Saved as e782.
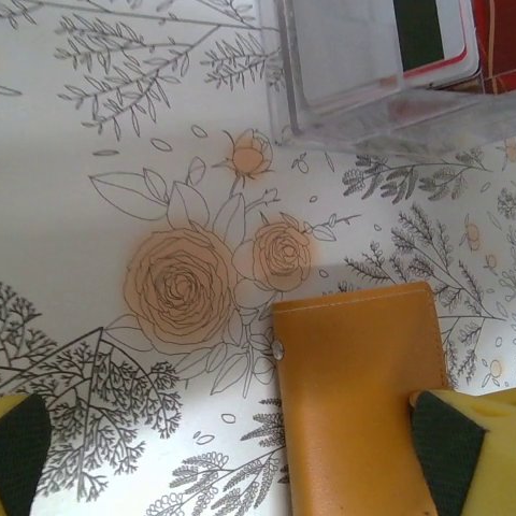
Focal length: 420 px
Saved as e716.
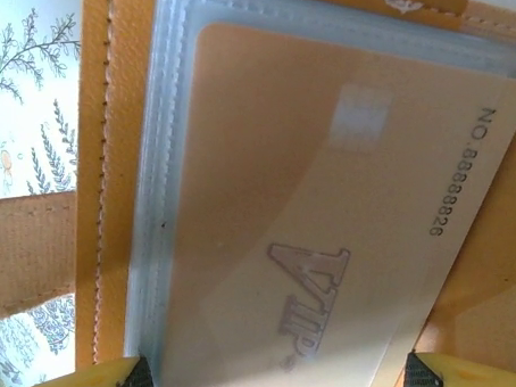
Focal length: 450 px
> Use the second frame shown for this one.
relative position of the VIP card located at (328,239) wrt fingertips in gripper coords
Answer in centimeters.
right 0.9 cm / up 3.2 cm / forward 0.0 cm
